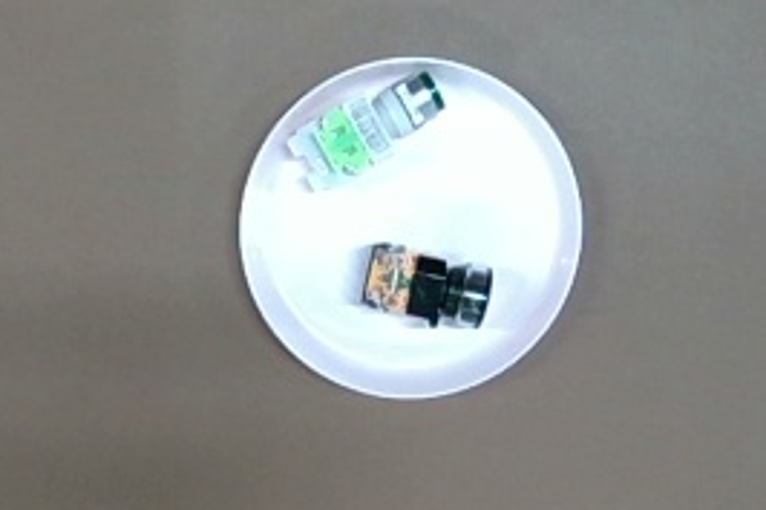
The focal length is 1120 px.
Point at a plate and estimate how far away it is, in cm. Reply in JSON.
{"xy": [476, 188], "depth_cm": 61.2}
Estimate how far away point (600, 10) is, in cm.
59.6
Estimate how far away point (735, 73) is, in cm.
59.6
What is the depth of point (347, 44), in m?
0.607
